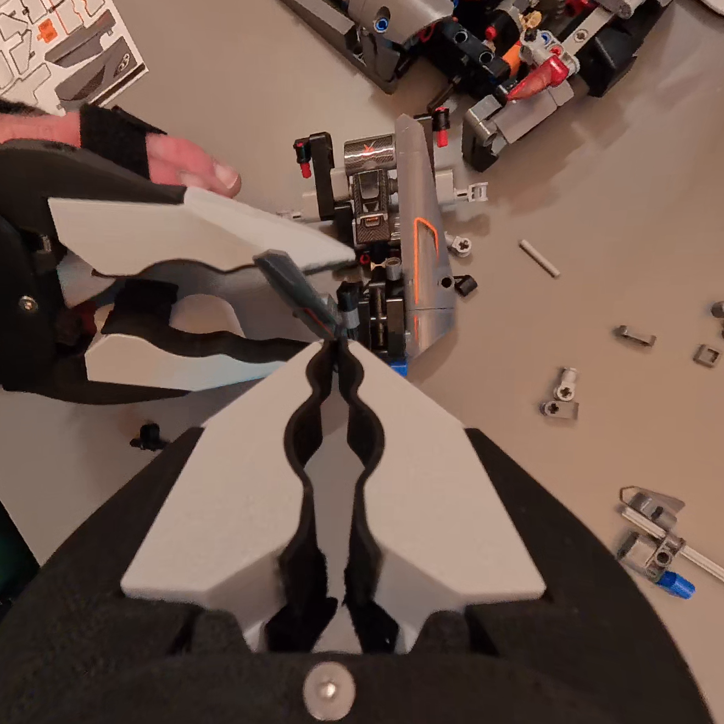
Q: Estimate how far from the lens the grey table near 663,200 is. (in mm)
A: 219
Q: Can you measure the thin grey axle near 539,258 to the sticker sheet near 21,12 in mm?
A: 370
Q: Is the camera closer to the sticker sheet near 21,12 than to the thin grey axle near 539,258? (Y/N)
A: N
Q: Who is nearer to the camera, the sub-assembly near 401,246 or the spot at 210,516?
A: spot at 210,516
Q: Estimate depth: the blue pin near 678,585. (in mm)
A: 188
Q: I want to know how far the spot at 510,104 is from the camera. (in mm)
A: 203
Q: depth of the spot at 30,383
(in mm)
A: 166
